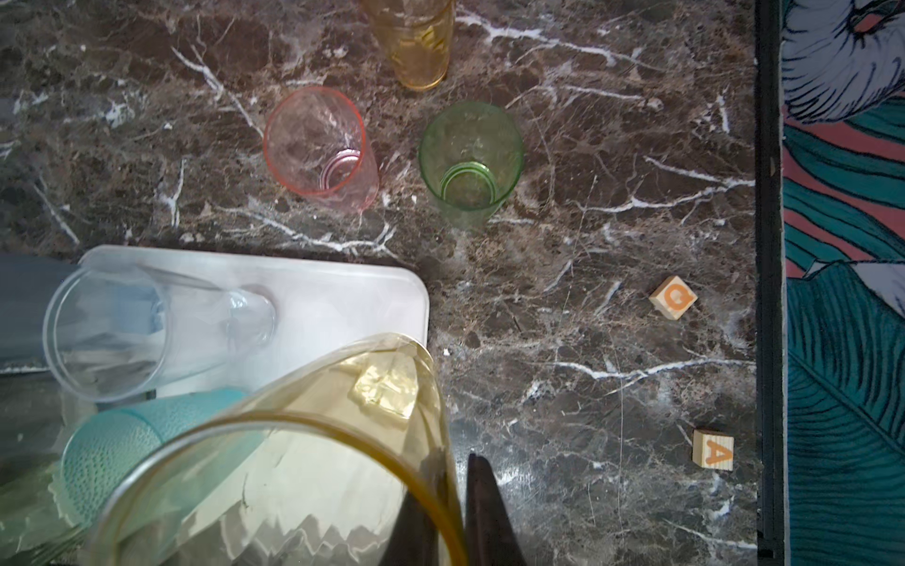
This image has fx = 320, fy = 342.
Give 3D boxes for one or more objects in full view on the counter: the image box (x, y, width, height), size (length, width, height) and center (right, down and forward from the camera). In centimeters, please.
- wooden letter block: [692, 430, 42, 40], [3.3, 3.2, 1.5], [25.4, 15.2, 31.2] cm

